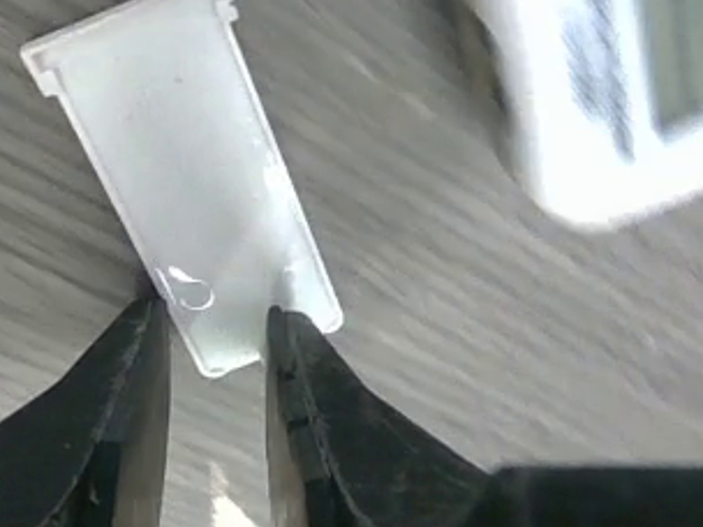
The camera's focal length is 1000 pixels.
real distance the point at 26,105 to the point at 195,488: 7.6 cm
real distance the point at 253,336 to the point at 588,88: 6.4 cm
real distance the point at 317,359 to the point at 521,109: 3.8 cm
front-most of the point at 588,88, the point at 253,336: The point at 588,88
